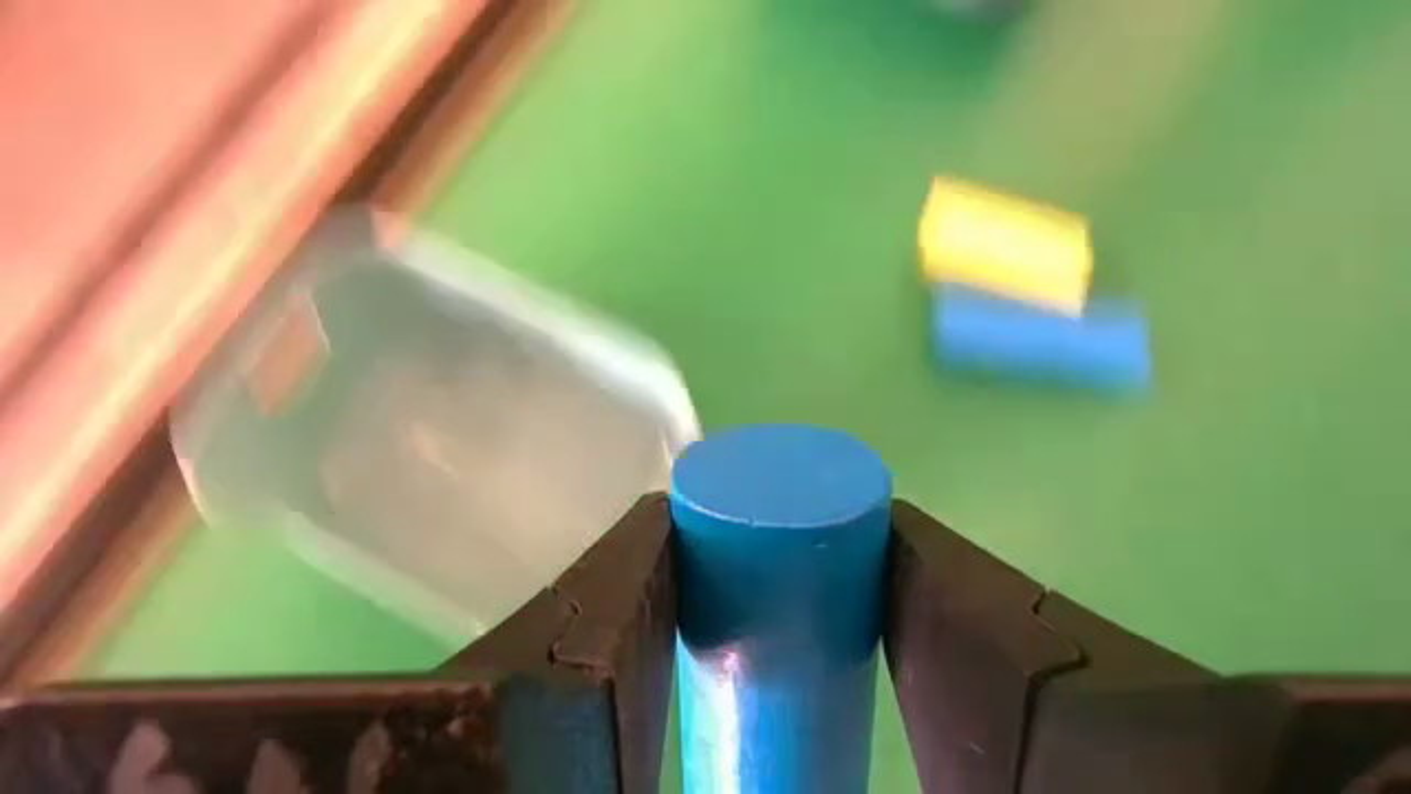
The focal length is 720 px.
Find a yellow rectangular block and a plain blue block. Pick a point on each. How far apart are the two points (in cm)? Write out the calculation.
Yellow rectangular block: pixel (1006, 245), depth ≈ 27.8 cm
Plain blue block: pixel (1002, 338), depth ≈ 27.1 cm
Gap across the image ≈ 3.7 cm
Depth gap = 27.8 − 27.1 = 0.7 cm
Total distance = √(gap across the image² + depth gap²) = √(3.7² + 0.7²) = 3.8 cm
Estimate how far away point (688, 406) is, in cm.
27.5
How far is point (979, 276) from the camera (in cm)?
28.0
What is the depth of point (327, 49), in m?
0.350
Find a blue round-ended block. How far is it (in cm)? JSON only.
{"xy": [781, 486], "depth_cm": 8.9}
